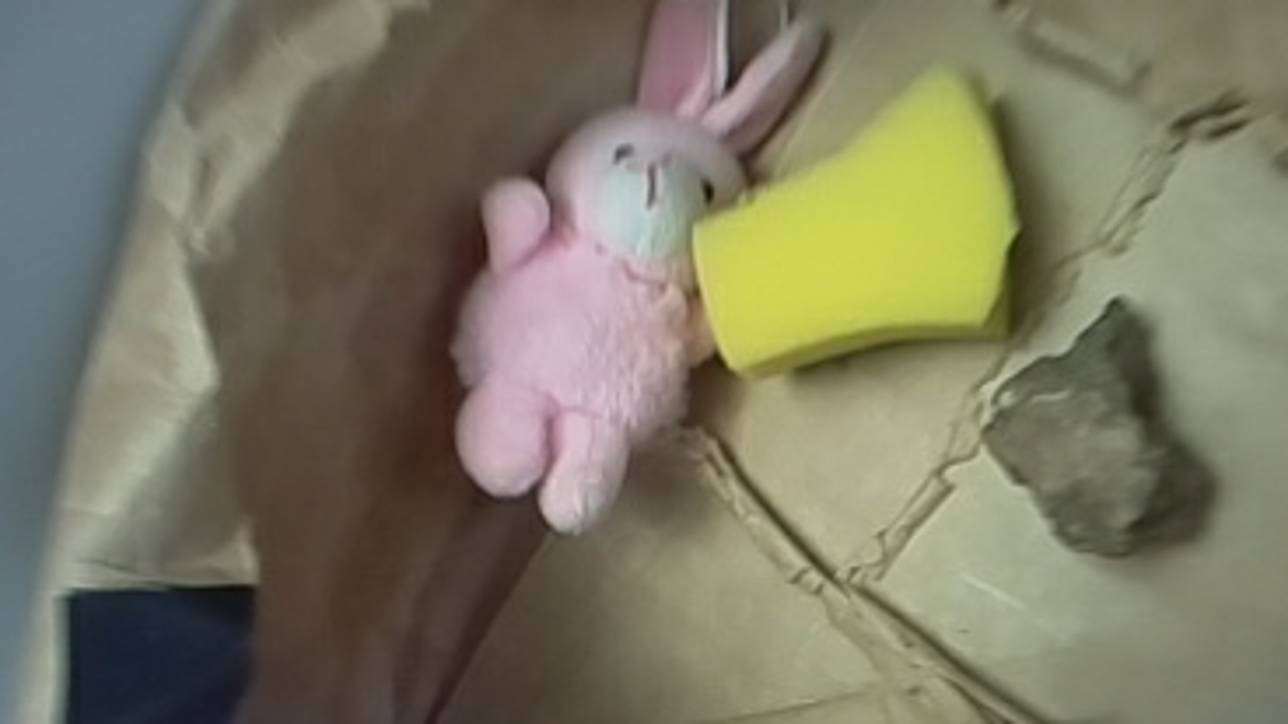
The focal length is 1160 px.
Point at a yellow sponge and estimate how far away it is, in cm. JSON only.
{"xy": [880, 246], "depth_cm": 18.5}
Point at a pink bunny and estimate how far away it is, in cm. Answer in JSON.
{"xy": [582, 334], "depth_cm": 19.6}
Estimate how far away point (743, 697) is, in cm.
21.3
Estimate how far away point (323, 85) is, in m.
0.16
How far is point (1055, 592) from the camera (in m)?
0.20
